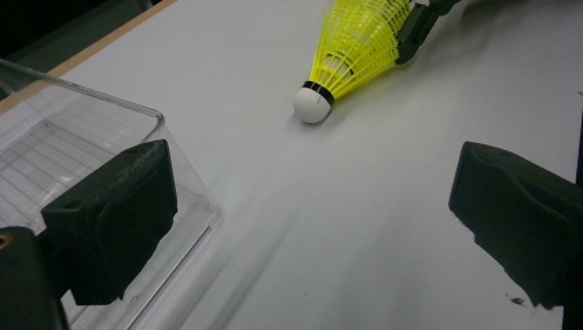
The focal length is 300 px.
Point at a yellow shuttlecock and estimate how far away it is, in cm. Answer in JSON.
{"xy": [356, 52], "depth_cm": 21.3}
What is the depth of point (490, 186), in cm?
7.5
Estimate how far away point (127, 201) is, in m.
0.070
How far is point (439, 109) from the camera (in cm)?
20.8
